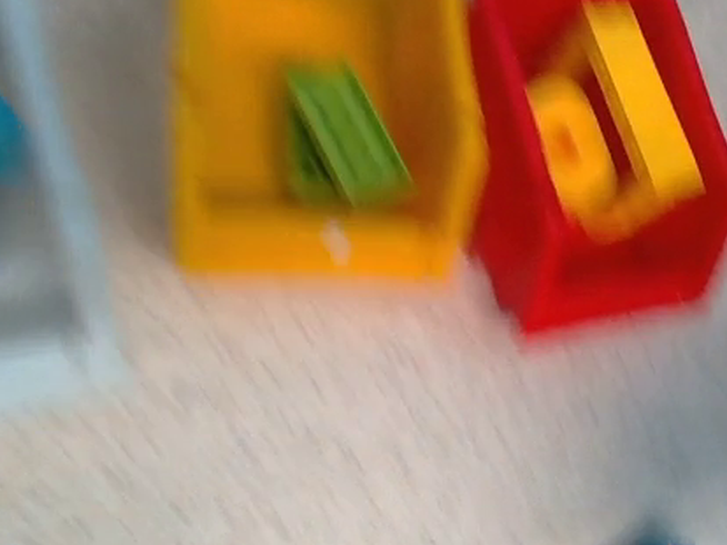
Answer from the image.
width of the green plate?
~4.5 centimetres
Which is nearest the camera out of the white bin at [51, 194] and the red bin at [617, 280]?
the white bin
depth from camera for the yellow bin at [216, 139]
~32.0 centimetres
